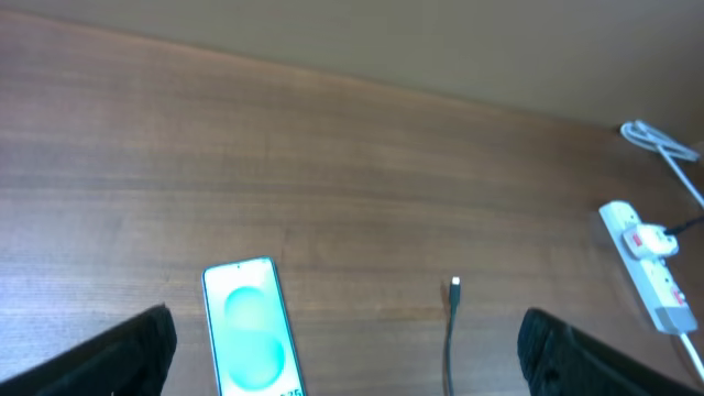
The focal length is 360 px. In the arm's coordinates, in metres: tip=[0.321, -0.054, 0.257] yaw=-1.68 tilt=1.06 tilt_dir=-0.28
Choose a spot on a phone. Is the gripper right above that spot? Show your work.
Phone: at (257, 372)
Going straight down, the gripper lands: below the picture
Error right in the picture ≈ -0.005 m
Error up in the picture ≈ 0.020 m
Picture right, in the arm's axes = (cos(yaw), sin(yaw)) = (cos(-1.68), sin(-1.68)) = (-0.109, -0.994)
Picture up, in the arm's axes = (-sin(yaw), cos(yaw)) = (0.994, -0.109)
Move = error right · picture right + error up · picture up = -0.005 · (-0.109, -0.994) + 0.020 · (0.994, -0.109) = (0.020, 0.003) m
Target = tip + move = (0.321, -0.054) + (0.020, 0.003) = (0.341, -0.051) m
Distance to move = √(0.020² + 0.003²) = 0.02022 m
Lined up (within 0.02 m)? 0.02022 ≥ 0.02, so no
